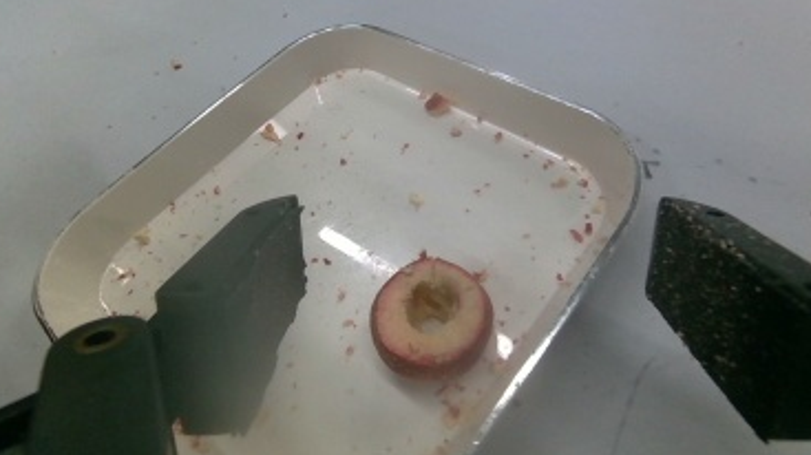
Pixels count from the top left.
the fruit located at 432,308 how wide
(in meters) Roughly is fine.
0.03 meters.
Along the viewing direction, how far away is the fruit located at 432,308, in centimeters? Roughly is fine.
12 centimeters.
